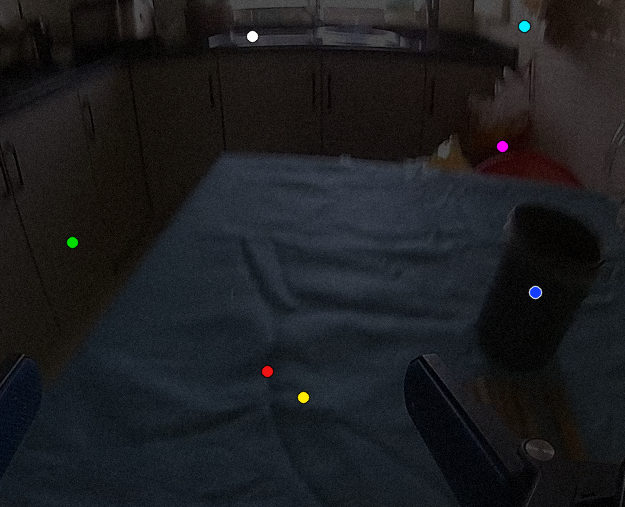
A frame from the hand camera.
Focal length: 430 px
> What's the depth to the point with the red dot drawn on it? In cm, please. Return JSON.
{"result_cm": 29.3}
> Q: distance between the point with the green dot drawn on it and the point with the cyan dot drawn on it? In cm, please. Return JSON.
{"result_cm": 166.9}
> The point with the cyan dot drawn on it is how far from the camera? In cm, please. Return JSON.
{"result_cm": 119.3}
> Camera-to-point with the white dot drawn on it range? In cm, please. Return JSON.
{"result_cm": 159.2}
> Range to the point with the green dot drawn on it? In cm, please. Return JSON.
{"result_cm": 119.4}
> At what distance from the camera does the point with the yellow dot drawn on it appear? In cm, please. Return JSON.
{"result_cm": 27.6}
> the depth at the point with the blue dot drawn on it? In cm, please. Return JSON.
{"result_cm": 26.4}
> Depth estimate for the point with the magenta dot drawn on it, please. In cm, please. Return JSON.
{"result_cm": 125.3}
